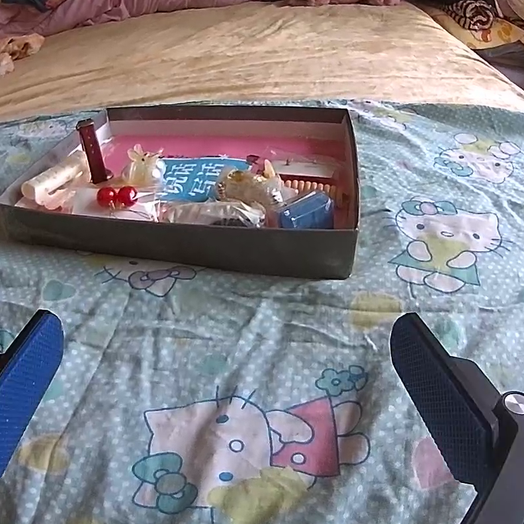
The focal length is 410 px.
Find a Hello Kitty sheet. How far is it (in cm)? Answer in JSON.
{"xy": [228, 454], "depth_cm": 17.8}
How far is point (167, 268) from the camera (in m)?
0.292
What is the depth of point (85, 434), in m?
0.190
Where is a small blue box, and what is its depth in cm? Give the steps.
Pixel: (313, 210)
Edges: (276, 209), (333, 209)
Size in pixels = 333 - 276 = 57 px
True size ≈ 4.2 cm
Distance from the camera = focal length × true size / size in pixels = 410 × 4.2 / 57 = 30.2 cm
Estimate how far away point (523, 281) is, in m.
0.237
